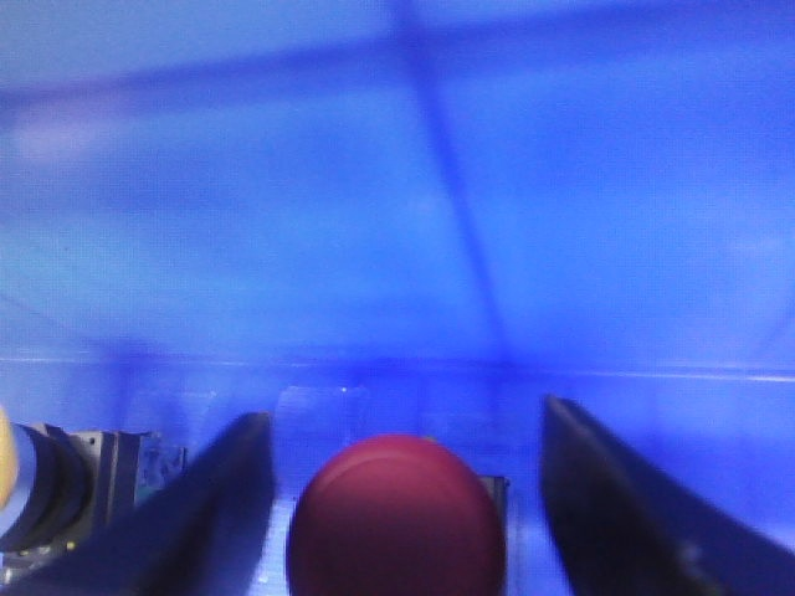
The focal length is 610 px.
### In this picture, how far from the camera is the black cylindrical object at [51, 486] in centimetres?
14.0

